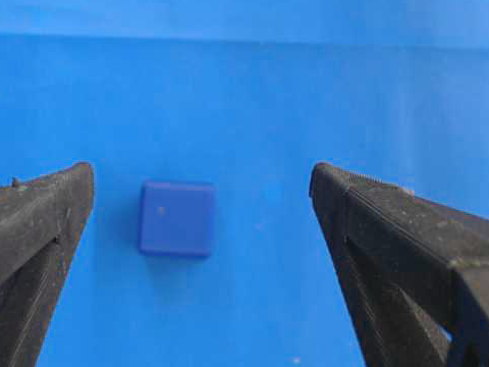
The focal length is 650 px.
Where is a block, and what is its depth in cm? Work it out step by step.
Location: (177, 217)
Edges: (138, 217), (214, 221)
Span in pixels = sqrt((214 - 138)^2 + (221 - 217)^2) = 76 px
True span: about 4.0 cm
Distance from the camera = focal length * true span / span in pixels = 650 * 4.0 / 76 = 34.2 cm
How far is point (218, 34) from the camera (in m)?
0.398
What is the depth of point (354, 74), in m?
0.394
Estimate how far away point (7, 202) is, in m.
0.127
